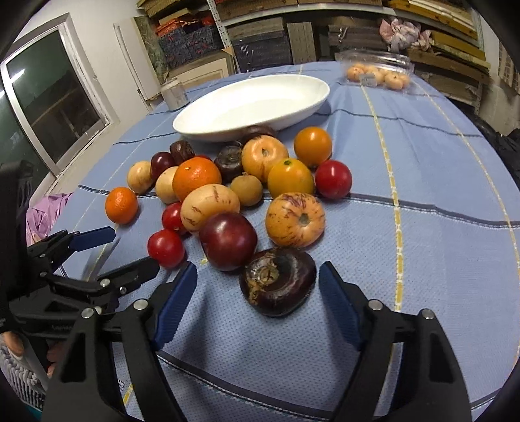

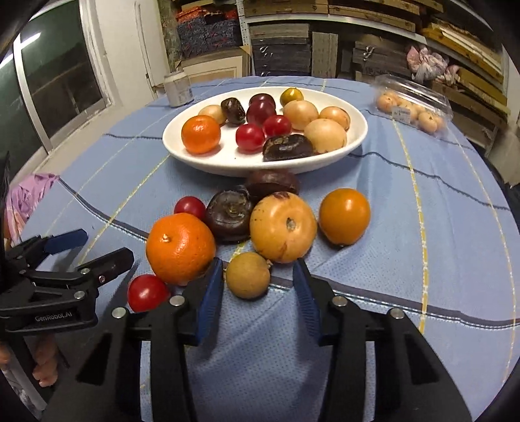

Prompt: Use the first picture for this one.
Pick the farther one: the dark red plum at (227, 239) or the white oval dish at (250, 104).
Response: The white oval dish

